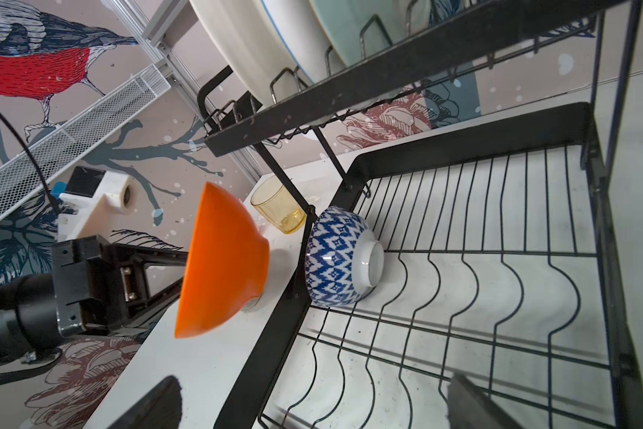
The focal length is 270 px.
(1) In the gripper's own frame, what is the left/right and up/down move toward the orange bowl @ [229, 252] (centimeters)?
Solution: Move the gripper 6.6 centimeters to the left and 2.1 centimeters down.
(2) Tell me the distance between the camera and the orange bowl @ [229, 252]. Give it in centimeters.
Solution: That's 21.4 centimeters.
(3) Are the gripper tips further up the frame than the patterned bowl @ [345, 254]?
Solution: No.
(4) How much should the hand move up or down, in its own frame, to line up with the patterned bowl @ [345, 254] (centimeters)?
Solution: It's 5.3 centimeters down.
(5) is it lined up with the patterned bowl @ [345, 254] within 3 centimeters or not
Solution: no
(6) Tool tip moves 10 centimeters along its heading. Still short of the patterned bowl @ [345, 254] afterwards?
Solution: yes
